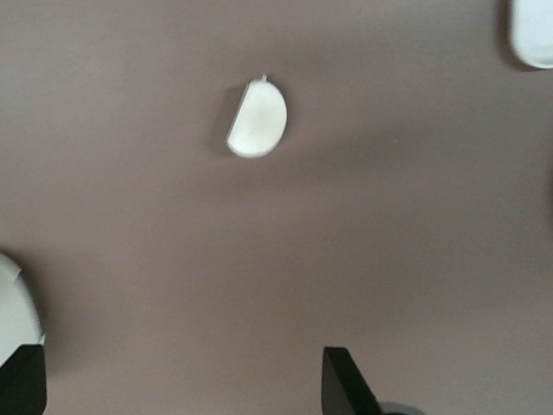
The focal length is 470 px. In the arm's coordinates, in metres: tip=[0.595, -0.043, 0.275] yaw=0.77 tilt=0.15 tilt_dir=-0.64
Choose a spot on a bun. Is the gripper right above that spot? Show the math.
Bun: at (255, 118)
Going straight down, the gripper lands at: (194, 194)
Error right in the image ≈ 0.052 m
Error up in the image ≈ 0.071 m
Image right, in the arm's axes = (cos(yaw), sin(yaw)) = (cos(0.77), sin(0.77)) = (0.718, 0.696)
Image up, in the arm's axes = (-sin(yaw), cos(yaw)) = (-0.696, 0.718)
Move = error right · image right + error up · image up = 0.052 · (0.718, 0.696) + 0.071 · (-0.696, 0.718) = (-0.012, 0.087) m
Goal = tip + move = (0.595, -0.043) + (-0.012, 0.087) = (0.583, 0.044) m
Length of the move = √((-0.012)² + 0.087²) = 0.088 m
Lined up (within 0.02 m)? 0.088 ≥ 0.02, so no
